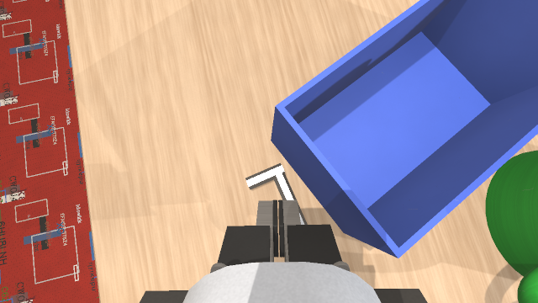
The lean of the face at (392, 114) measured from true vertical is 90 degrees.
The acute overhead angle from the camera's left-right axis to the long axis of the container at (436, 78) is 38 degrees.
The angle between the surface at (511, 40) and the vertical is 0 degrees.
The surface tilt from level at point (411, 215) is 90 degrees.
